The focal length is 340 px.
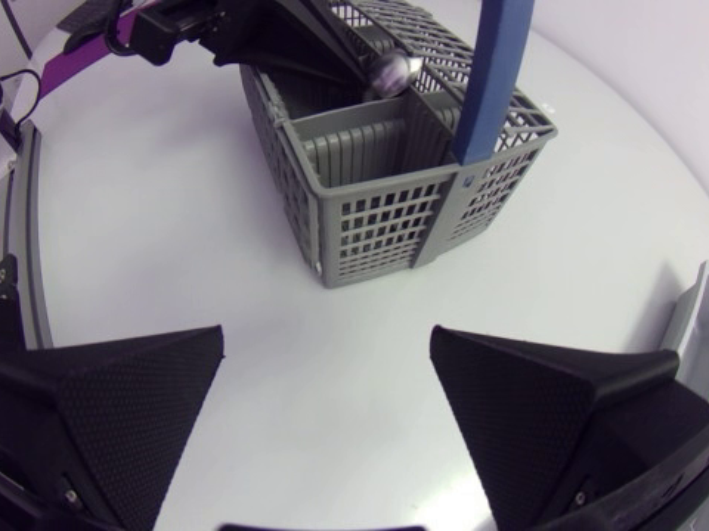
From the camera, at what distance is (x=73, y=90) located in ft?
1.180

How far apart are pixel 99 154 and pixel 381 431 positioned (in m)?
0.404

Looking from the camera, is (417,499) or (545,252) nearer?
(417,499)

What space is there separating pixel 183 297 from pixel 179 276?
0.018 meters

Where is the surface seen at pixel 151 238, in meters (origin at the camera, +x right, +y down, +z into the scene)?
(-0.174, -0.022, 0.250)

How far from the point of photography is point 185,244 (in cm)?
25.0

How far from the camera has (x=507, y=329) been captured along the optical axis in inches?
9.17

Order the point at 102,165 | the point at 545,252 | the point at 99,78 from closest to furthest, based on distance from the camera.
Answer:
the point at 545,252 < the point at 102,165 < the point at 99,78

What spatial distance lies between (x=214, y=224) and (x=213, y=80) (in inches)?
8.89

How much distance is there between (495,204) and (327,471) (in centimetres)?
21.0

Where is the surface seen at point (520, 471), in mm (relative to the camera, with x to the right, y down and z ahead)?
(35, 43, 54)

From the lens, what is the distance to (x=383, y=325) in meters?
0.231

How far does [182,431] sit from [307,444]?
5.62 inches

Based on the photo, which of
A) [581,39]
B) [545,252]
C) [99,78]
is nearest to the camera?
[545,252]

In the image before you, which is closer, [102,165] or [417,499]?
[417,499]

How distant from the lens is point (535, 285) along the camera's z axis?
0.250 m

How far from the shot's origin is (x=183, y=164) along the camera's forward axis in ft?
0.937

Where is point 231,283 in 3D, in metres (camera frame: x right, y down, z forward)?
(-0.091, 0.014, 0.238)

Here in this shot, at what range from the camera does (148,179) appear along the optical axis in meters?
0.277

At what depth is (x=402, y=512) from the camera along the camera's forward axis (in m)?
0.176

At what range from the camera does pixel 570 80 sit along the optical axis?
1.334 ft

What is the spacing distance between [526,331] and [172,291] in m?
0.275

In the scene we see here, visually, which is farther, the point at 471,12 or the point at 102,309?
the point at 471,12
